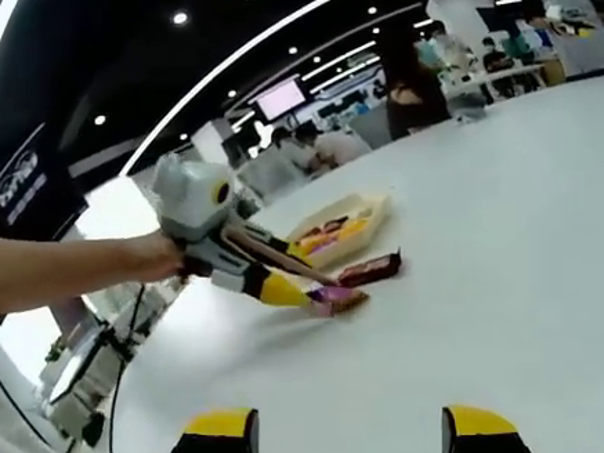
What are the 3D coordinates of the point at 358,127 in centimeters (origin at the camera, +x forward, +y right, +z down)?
(140.1, 26.7, -50.5)

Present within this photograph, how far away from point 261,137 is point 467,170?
375.3 cm

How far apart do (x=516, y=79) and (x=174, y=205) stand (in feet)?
13.175

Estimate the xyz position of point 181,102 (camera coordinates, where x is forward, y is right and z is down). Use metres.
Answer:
(4.040, -1.922, -1.975)

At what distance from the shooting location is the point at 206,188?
26.8cm

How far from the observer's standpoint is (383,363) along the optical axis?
0.198 metres

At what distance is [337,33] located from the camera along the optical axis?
465.1cm

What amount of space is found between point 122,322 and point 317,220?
210.2cm

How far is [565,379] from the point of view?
0.095 m

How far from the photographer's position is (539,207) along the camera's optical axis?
0.237 m

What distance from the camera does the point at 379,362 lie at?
20.2 centimetres

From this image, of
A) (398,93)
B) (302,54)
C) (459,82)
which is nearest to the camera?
(398,93)

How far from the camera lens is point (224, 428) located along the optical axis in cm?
8.0

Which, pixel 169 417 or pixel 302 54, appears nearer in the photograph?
pixel 169 417

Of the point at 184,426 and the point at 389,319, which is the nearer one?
the point at 389,319

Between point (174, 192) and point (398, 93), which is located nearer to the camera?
point (174, 192)

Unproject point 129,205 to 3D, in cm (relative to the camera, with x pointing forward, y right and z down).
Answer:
(469.7, -317.3, -51.1)

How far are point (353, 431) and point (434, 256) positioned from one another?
196mm

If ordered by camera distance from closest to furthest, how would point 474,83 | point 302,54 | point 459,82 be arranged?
point 474,83
point 459,82
point 302,54

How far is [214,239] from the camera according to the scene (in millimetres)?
296

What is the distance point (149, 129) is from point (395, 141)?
4875 mm

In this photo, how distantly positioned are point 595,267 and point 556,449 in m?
0.145

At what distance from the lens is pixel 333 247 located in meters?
0.387
